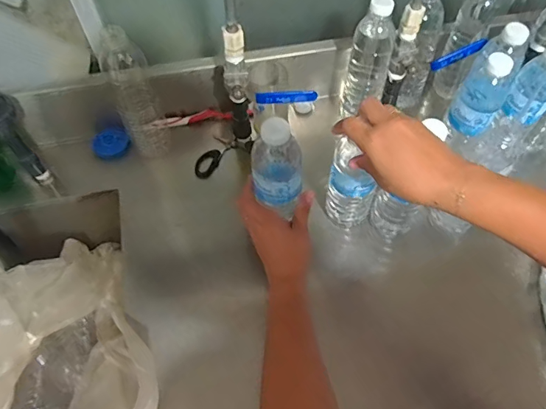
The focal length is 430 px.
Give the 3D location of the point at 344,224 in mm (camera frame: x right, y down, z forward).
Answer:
(107, 30, 627)

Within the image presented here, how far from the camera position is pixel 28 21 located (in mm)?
677

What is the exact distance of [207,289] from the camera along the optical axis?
595 millimetres

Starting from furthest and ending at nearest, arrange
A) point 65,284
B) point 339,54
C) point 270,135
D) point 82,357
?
point 339,54 → point 82,357 → point 65,284 → point 270,135

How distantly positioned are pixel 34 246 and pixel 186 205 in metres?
0.248

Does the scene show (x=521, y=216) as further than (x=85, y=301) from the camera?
No

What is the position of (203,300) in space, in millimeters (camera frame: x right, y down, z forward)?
(-95, 131, 587)

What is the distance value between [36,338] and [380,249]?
44.5cm

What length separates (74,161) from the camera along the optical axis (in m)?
0.716

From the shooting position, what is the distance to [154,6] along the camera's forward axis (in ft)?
2.203

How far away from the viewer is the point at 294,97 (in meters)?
0.574

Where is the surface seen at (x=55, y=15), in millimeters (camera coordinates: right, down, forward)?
(-332, -290, 684)

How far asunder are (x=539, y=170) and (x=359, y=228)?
338 millimetres

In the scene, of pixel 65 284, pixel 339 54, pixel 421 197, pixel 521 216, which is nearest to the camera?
pixel 521 216

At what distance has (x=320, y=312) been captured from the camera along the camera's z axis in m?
0.898

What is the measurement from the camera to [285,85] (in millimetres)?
673

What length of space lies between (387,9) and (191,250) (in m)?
0.423

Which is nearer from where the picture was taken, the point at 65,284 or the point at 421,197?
the point at 421,197

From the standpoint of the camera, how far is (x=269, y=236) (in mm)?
516

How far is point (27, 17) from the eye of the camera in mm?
674

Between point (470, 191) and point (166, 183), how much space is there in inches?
17.86

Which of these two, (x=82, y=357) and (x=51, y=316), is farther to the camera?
(x=82, y=357)

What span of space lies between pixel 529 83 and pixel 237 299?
50.0 cm
